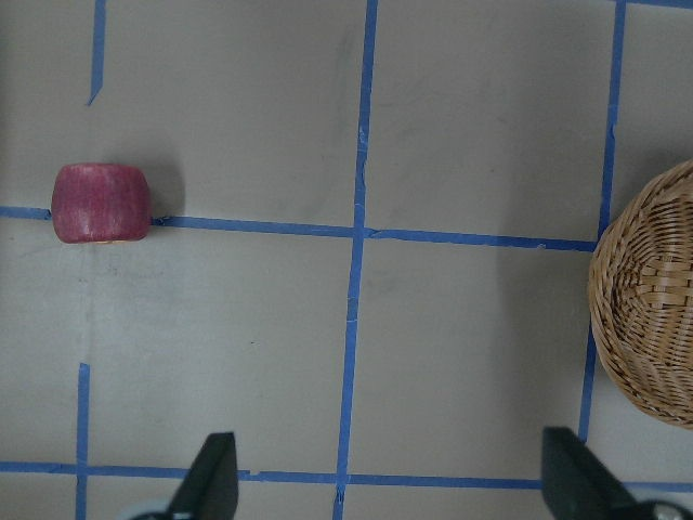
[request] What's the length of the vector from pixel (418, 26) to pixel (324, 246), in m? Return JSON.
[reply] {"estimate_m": 0.221}
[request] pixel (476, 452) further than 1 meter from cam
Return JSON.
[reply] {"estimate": false}
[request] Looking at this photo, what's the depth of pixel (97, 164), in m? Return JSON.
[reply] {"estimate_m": 0.408}
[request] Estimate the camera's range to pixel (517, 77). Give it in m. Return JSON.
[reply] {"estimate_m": 0.474}
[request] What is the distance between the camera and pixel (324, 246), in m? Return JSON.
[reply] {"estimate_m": 0.473}
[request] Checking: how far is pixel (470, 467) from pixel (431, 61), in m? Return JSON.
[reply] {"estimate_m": 0.392}
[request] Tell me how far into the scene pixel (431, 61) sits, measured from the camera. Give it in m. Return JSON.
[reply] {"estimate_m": 0.468}
